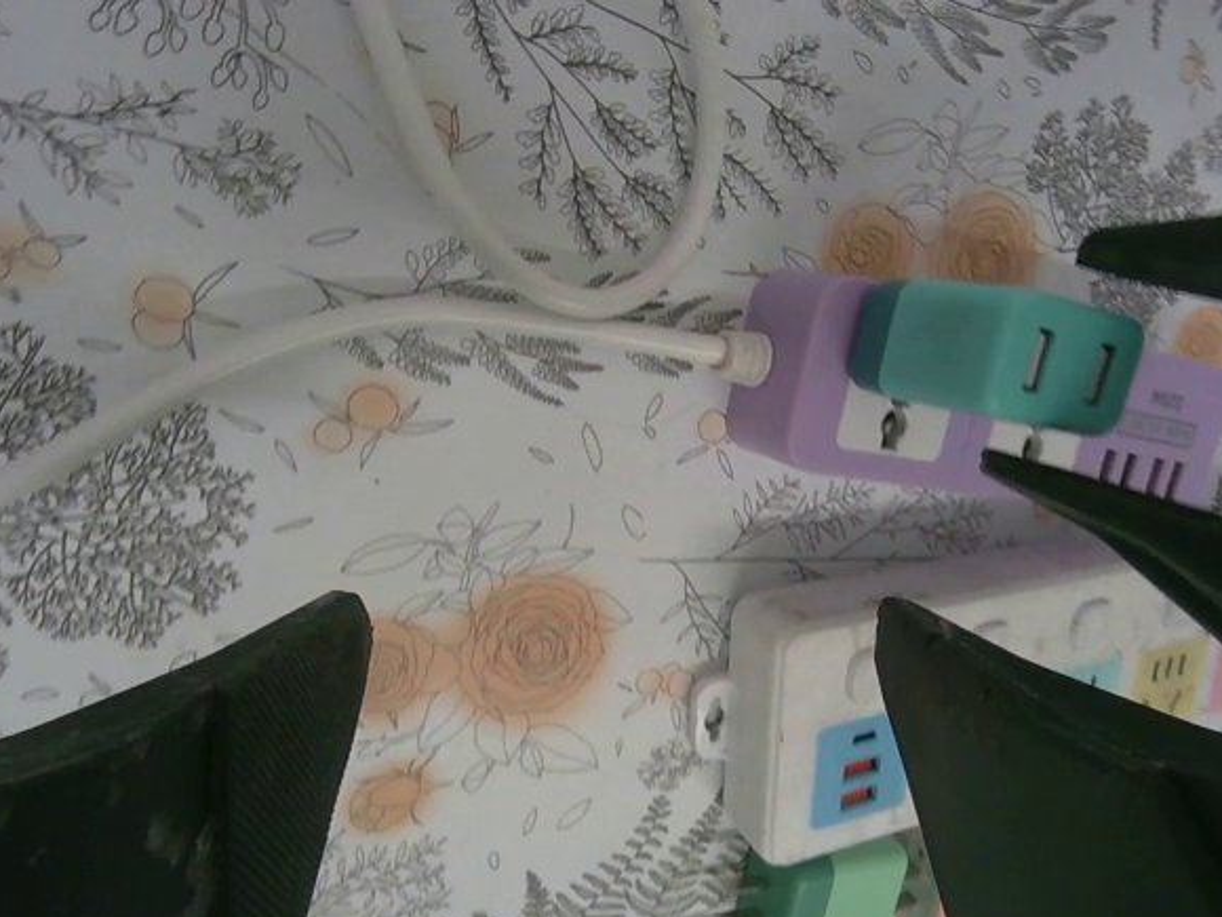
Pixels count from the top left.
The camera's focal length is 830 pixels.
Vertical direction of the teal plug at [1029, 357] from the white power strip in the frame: up
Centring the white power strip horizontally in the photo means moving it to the left.
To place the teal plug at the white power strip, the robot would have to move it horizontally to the left in the image.
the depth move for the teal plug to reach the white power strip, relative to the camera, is farther
